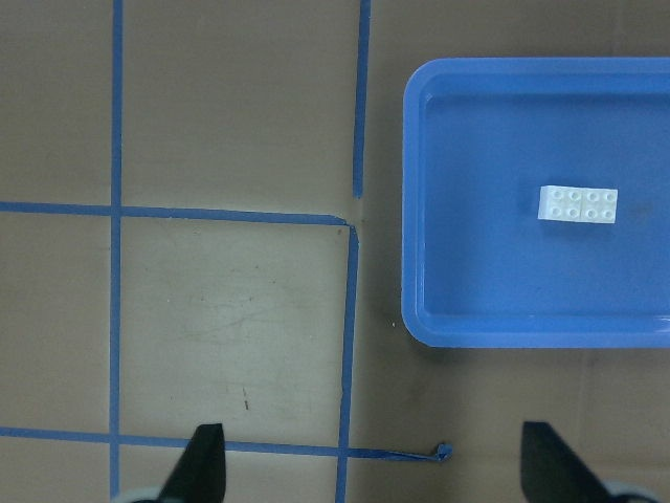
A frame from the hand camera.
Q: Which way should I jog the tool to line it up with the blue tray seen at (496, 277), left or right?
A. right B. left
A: A
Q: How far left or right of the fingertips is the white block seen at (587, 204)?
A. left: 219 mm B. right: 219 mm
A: B
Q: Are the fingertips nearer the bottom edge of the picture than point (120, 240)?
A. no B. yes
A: B
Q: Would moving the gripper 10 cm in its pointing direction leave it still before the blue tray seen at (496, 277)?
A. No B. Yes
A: B
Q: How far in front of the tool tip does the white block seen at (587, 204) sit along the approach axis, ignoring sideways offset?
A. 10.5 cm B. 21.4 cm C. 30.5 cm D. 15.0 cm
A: C
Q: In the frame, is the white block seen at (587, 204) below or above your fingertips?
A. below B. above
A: B
